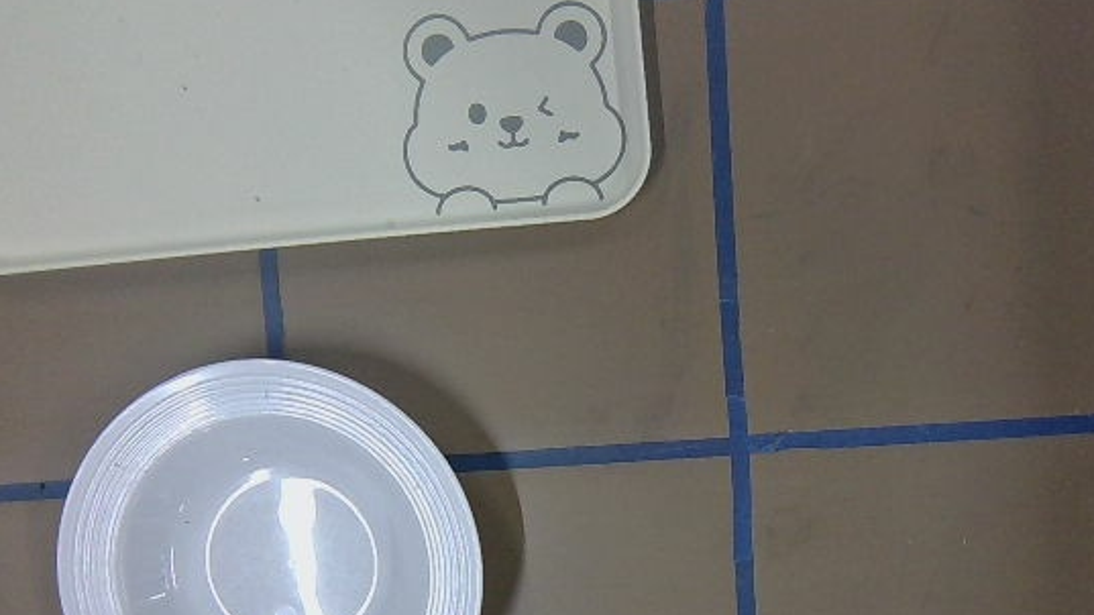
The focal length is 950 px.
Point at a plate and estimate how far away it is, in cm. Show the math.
Pixel: (269, 546)
Edges: (60, 571), (481, 571)
Apparent span = 481 − 60 = 421 px
True span ≈ 22.0 cm
Distance from the camera = focal length × true span ÷ apparent span = 950 × 22.0 ÷ 421 = 49.6 cm
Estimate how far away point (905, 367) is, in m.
0.501
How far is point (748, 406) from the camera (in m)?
0.507
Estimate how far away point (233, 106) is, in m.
0.493
